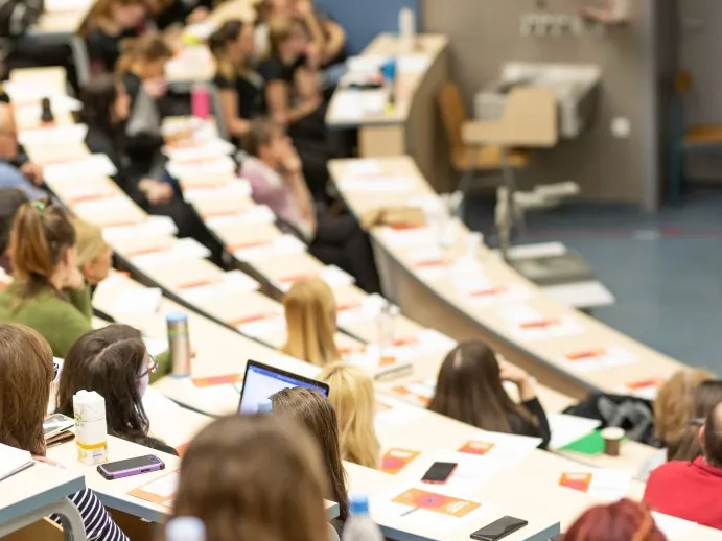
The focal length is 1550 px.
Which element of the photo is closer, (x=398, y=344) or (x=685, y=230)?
(x=398, y=344)

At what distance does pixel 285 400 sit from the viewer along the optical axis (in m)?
3.60

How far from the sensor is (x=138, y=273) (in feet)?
24.0

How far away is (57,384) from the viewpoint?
455 cm

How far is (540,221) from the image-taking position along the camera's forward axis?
1162 cm

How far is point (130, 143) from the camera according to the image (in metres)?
9.01

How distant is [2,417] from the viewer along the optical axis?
374 centimetres

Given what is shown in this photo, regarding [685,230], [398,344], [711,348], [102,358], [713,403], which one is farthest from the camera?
[685,230]

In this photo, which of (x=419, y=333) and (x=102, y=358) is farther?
(x=419, y=333)

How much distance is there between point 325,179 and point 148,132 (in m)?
1.65

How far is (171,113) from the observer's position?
9655mm

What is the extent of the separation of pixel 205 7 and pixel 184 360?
661cm

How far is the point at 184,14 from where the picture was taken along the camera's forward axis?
11722 mm

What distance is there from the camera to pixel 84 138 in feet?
28.9

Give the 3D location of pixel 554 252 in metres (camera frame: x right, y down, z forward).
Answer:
(1.19, -0.11, 9.49)

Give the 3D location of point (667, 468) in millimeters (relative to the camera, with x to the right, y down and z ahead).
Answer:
(859, 555, 4339)

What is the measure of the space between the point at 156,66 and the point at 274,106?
113 centimetres

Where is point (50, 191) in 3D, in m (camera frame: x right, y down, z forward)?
(-1.60, -0.41, 8.03)

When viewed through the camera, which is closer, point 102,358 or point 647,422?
point 102,358

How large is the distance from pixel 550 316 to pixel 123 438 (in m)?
3.28

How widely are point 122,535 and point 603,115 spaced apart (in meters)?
8.76

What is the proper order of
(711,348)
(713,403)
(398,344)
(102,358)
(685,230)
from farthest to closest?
(685,230) > (711,348) > (398,344) > (713,403) > (102,358)

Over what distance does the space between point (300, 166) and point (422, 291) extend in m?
2.01
